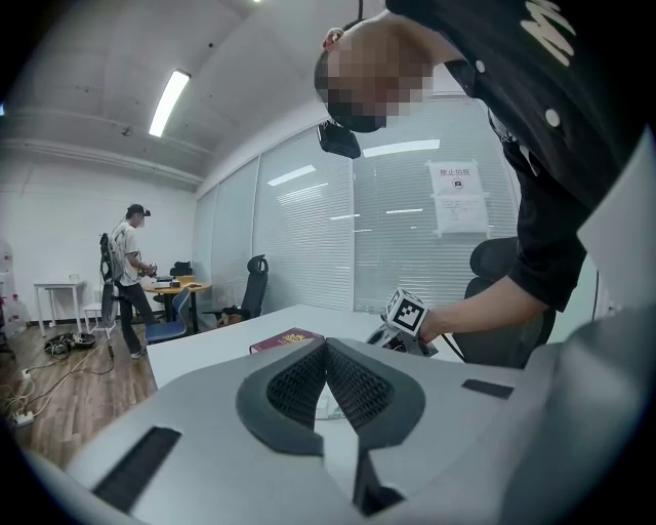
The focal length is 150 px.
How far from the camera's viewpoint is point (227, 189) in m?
1.937

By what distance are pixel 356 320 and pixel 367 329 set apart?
13.8cm

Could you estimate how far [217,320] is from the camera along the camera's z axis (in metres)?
1.289

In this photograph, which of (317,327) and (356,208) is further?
(356,208)

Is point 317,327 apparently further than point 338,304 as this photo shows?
No

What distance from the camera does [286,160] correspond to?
4.450 ft

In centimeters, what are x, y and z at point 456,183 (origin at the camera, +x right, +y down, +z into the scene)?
(78.2, -46.8, 69.7)

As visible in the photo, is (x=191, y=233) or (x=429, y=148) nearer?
(x=429, y=148)

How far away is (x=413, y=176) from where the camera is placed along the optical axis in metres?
0.831

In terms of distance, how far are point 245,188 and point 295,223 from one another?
1.014m

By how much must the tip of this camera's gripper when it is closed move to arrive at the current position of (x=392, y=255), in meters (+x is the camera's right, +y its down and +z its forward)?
(0.407, -0.088, 0.804)

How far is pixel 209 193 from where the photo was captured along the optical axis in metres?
2.301

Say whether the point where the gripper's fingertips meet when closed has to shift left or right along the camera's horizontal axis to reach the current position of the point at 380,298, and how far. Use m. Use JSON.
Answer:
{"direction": "right", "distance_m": 0.350}

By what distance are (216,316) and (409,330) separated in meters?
1.639

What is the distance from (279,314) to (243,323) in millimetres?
230

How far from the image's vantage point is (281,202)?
1.369m

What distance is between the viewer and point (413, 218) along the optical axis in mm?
846

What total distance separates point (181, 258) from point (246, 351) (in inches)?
138.25

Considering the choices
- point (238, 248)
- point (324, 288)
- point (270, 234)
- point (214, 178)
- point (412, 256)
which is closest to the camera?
point (412, 256)

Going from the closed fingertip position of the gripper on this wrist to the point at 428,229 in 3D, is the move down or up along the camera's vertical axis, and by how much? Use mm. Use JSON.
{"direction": "up", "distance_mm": 244}

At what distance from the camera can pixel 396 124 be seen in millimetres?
858

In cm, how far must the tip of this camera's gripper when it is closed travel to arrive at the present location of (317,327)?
68.4

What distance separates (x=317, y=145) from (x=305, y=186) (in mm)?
409

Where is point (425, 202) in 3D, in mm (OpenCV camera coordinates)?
(607, -356, 804)

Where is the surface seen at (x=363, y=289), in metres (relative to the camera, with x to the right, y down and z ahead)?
(0.254, 0.188, 1.002)

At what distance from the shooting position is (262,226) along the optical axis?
1489 millimetres

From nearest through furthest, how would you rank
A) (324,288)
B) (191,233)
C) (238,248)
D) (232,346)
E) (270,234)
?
(232,346), (324,288), (270,234), (238,248), (191,233)
